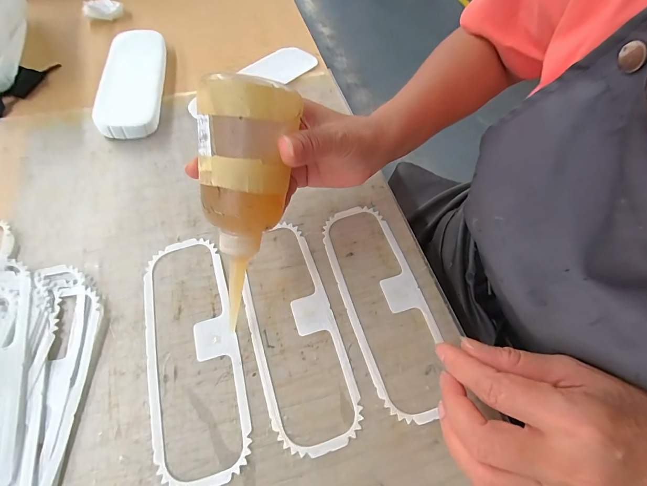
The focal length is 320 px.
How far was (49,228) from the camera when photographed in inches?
12.13

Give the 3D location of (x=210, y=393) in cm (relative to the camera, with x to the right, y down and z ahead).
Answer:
(-8.5, 11.3, 24.5)

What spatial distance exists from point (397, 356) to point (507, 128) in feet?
0.63

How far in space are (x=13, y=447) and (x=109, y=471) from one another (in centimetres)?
6.4

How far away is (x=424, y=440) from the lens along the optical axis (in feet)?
0.77

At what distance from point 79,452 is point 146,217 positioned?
0.19 m

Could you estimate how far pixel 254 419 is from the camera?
0.24 meters

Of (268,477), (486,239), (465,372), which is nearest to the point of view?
(465,372)

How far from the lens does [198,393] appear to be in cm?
24.5

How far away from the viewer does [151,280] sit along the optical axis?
28.4 centimetres

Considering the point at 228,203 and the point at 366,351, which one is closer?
the point at 228,203

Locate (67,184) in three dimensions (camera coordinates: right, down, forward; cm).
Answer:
(-26.7, -6.1, 34.0)

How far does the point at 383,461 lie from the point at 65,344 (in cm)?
25.8

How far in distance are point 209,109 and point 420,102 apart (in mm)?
203

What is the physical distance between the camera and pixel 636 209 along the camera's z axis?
0.16 m

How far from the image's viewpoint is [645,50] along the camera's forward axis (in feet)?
0.54

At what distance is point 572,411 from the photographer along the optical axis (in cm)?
16.1

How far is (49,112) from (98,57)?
0.12 metres

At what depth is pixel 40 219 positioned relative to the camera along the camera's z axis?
0.31 m

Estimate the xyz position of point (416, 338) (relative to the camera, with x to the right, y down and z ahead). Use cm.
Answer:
(7.7, 7.9, 27.1)

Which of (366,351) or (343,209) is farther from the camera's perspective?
(343,209)

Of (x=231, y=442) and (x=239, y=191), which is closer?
(x=239, y=191)

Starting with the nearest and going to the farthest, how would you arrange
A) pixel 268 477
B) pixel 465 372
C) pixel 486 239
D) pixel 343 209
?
pixel 465 372, pixel 268 477, pixel 486 239, pixel 343 209
